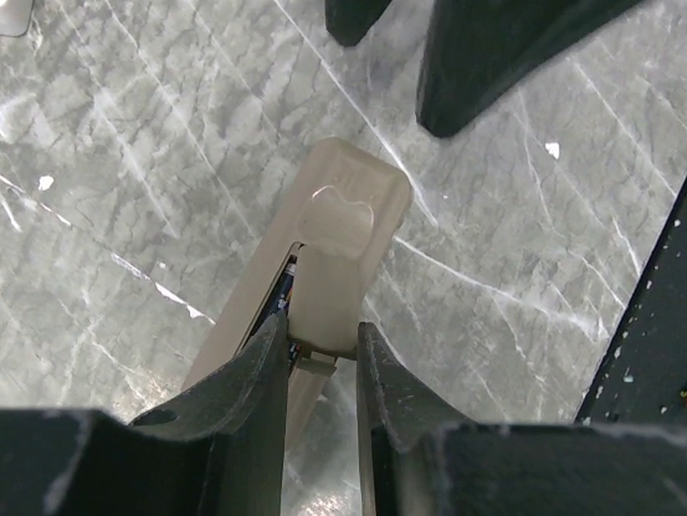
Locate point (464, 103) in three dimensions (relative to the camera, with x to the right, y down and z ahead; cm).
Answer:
(3.2, -4.1, 13.1)

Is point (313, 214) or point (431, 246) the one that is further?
point (431, 246)

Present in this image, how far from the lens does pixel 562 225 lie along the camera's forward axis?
0.24 m

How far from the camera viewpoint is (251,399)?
0.280 ft

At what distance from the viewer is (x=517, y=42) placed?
124mm

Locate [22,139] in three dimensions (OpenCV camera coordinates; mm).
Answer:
(-139, -51, 211)

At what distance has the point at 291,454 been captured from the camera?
0.20 meters

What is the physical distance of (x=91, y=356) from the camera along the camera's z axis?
19.4cm

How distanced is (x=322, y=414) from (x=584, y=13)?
6.53 inches

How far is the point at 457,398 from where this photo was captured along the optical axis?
0.703ft

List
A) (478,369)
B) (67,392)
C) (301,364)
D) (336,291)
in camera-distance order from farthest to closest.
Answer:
(478,369) → (67,392) → (336,291) → (301,364)

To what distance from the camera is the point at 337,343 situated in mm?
145

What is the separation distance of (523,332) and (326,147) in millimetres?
126

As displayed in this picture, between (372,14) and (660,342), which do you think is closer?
(372,14)

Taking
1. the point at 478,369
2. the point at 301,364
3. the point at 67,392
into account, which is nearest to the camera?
the point at 301,364

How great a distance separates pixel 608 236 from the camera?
0.25 metres

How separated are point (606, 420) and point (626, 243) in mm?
91

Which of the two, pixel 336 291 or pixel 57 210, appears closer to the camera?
pixel 336 291

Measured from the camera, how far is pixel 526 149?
25.3 cm

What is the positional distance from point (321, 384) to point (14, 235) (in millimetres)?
141

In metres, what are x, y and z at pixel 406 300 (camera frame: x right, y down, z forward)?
(0.029, 0.019, 0.222)

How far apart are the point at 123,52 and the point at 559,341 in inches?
9.71

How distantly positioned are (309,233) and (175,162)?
0.07 metres
